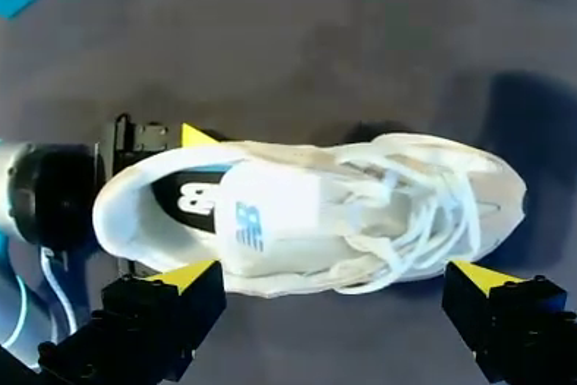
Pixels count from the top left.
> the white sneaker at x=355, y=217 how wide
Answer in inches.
3.0 inches
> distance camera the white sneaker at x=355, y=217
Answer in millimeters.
162 millimeters
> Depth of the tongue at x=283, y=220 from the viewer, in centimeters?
15.2 centimeters
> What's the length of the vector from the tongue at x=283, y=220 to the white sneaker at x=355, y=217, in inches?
1.5 inches
